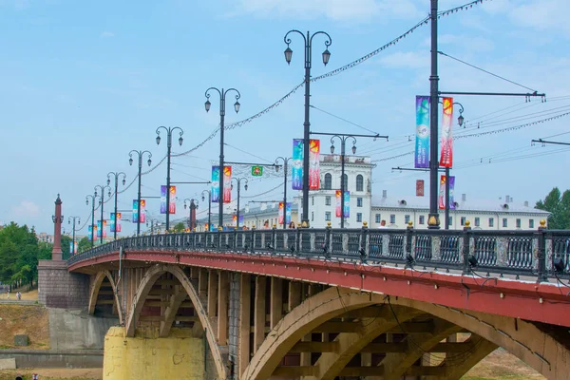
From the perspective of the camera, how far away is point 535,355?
1166 centimetres

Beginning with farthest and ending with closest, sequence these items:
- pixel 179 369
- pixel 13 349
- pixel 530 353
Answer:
1. pixel 13 349
2. pixel 179 369
3. pixel 530 353

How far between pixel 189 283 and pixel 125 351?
634 inches

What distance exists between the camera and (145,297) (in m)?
49.4

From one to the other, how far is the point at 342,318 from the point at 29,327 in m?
57.7

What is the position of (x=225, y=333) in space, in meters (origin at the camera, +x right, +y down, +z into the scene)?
(-2.14, 5.19, 32.25)

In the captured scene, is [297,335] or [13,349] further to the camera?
[13,349]

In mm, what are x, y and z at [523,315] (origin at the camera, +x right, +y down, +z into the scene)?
(3014, 1588, 11289)

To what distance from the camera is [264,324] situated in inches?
1148

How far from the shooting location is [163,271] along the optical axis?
1722 inches

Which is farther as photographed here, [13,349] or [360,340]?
[13,349]

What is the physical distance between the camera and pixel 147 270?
48875mm

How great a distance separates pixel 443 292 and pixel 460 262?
0.52 meters

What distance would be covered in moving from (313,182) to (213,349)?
7.37 metres

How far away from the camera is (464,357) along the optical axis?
87.7 feet

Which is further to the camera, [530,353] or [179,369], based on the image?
[179,369]

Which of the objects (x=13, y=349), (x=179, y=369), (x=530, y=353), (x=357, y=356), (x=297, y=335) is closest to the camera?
(x=530, y=353)

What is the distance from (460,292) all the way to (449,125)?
587cm

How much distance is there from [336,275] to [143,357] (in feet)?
116

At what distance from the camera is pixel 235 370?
1199 inches

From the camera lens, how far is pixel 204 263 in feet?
108

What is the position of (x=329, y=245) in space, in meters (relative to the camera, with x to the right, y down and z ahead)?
(1.00, 1.26, 20.28)

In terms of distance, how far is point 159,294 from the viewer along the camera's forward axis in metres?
50.5
